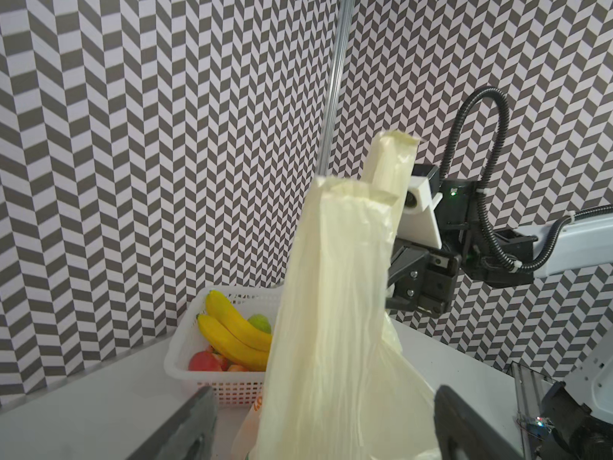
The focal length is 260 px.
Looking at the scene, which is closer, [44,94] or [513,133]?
[44,94]

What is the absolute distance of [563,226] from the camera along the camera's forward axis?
305 millimetres

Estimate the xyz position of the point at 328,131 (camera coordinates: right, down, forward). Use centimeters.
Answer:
(8.3, -30.5, 89.1)

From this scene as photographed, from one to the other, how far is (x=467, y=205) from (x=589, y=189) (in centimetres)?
50.0

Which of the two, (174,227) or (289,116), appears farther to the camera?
(289,116)

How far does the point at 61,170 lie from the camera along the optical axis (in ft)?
1.366

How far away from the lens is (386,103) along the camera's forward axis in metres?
0.787

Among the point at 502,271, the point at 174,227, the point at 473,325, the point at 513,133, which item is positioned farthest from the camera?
the point at 473,325

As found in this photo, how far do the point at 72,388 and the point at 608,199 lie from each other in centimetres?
112.0

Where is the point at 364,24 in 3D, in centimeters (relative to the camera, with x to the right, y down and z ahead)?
(17.7, -56.6, 80.2)

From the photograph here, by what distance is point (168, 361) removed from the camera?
0.387 meters

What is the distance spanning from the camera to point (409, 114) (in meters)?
0.753

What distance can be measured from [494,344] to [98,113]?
3.331 ft

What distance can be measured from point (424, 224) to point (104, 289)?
562 millimetres

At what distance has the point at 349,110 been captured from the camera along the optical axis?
85.6 cm

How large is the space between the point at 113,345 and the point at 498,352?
96.0cm

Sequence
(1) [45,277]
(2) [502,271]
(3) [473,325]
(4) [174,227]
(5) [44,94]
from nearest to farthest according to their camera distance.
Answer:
(2) [502,271] < (5) [44,94] < (1) [45,277] < (4) [174,227] < (3) [473,325]

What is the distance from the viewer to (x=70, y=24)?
1.285ft

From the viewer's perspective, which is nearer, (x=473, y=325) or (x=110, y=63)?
(x=110, y=63)

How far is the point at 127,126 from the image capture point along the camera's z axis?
0.467m

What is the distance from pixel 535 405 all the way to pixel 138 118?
0.987 metres

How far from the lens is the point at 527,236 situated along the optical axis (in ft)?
1.032

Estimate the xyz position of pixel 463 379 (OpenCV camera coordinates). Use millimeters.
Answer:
(380, 340, 582)
